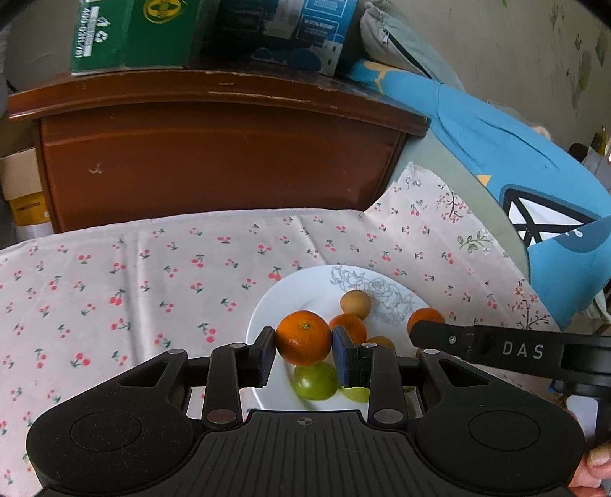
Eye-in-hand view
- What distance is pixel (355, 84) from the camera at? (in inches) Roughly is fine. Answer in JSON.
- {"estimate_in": 15}
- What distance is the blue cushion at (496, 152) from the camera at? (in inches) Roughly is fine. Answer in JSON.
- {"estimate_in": 10}
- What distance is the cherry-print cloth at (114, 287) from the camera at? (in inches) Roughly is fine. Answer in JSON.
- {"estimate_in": 8}
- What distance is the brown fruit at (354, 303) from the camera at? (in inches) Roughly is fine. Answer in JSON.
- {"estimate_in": 10}
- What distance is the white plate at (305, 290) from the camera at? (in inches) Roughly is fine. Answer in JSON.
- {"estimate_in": 10}
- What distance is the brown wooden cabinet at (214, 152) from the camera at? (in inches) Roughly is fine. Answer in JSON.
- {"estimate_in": 10}
